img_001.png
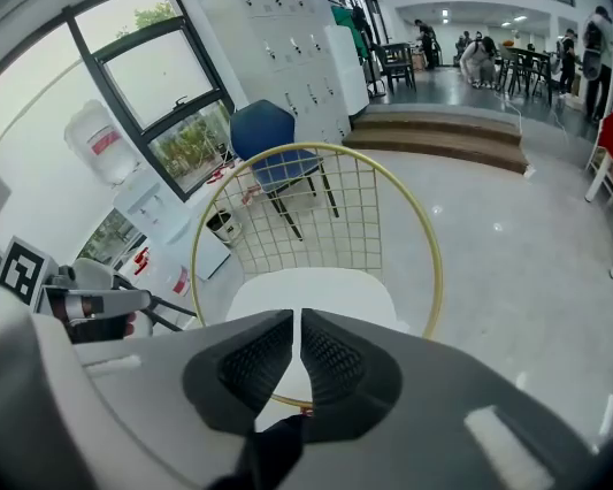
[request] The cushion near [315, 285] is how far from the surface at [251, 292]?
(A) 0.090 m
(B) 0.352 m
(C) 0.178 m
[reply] (C)
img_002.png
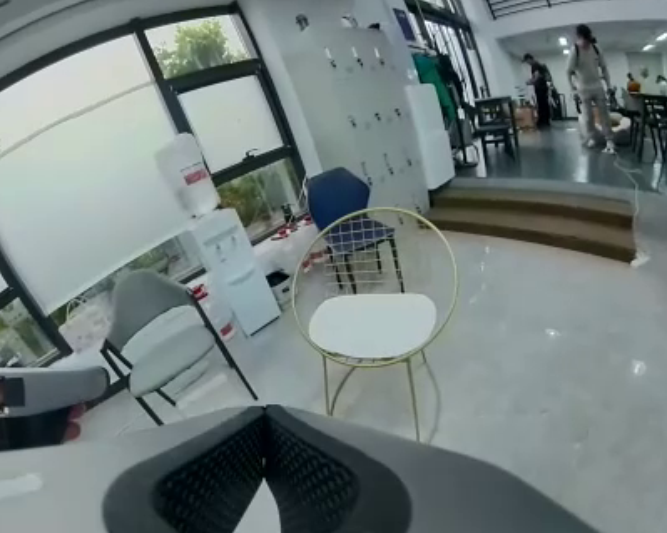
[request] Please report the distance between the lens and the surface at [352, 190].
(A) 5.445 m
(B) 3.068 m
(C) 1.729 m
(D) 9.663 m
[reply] (C)
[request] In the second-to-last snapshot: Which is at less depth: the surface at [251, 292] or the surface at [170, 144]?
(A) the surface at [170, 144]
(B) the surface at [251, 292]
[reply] (B)
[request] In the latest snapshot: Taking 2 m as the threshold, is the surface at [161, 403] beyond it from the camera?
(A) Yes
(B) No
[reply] (B)
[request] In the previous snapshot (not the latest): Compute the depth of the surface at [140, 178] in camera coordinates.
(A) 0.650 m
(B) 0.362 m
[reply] (A)
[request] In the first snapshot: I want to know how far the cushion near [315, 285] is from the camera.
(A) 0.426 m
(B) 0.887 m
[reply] (A)
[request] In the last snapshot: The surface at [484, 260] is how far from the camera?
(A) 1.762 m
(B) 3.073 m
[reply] (A)
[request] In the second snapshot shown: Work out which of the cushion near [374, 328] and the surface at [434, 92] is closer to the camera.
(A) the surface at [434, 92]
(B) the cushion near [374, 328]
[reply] (B)
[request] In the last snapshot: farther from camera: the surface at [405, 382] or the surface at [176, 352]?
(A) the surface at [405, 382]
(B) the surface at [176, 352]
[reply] (A)
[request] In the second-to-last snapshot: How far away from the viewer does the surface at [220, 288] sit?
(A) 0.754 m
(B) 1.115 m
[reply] (B)
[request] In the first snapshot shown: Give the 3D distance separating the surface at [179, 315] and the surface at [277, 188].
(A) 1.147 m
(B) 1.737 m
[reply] (A)
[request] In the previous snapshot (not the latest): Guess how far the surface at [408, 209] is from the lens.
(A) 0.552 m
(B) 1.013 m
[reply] (B)
